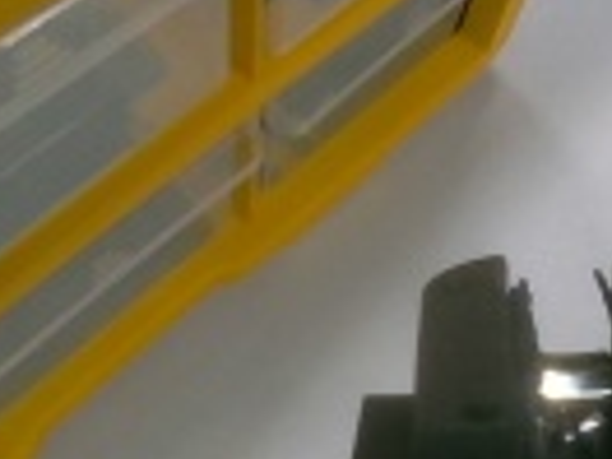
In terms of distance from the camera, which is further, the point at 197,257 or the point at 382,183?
the point at 382,183

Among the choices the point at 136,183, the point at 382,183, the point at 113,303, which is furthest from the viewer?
the point at 382,183

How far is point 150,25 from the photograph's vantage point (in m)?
0.204

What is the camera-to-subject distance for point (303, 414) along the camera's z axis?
0.366 meters

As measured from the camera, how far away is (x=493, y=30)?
39.5cm

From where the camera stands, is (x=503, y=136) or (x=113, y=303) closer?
(x=113, y=303)

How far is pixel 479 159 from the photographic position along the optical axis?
413 millimetres

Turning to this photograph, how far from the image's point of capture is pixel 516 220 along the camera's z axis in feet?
1.321

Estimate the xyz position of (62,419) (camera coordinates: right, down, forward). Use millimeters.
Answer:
(-80, 64, 351)

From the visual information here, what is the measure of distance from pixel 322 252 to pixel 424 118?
0.068m

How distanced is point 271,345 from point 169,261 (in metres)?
0.052

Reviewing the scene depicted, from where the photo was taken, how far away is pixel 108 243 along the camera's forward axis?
275mm

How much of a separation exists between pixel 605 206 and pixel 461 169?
0.062 metres

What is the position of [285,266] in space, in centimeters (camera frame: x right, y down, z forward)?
(-0.7, 1.4, 38.8)

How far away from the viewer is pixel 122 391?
0.366 m

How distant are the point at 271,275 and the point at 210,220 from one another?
1.71 inches

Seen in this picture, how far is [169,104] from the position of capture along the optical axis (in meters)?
0.263

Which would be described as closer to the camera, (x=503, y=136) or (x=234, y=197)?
(x=234, y=197)

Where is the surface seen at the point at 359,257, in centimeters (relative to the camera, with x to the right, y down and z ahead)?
(2.2, 1.1, 39.2)

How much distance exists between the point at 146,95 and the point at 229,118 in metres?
0.037

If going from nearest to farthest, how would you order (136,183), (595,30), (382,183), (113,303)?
(136,183) < (113,303) < (382,183) < (595,30)

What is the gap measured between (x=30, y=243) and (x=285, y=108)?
0.082m

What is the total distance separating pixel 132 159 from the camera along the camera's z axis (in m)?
0.269
